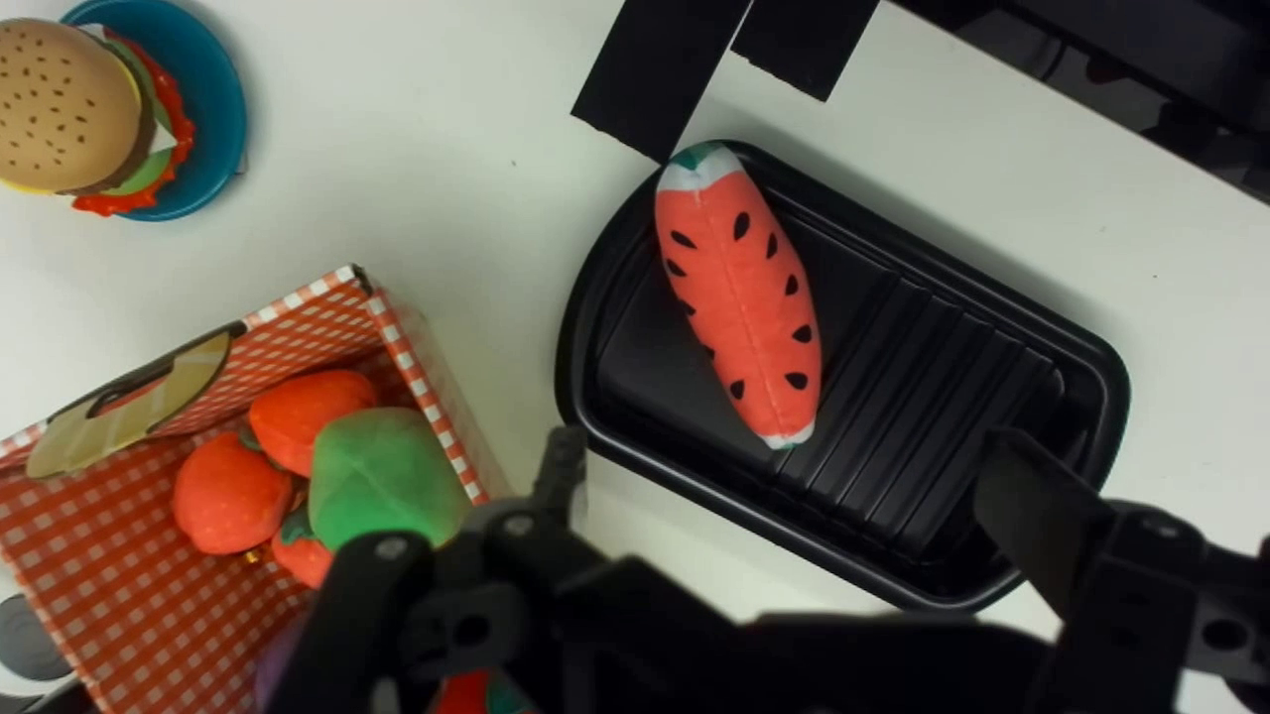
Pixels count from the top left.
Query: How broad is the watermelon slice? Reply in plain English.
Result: Somewhere near 52 millimeters.
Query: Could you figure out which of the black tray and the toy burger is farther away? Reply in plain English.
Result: The black tray is farther.
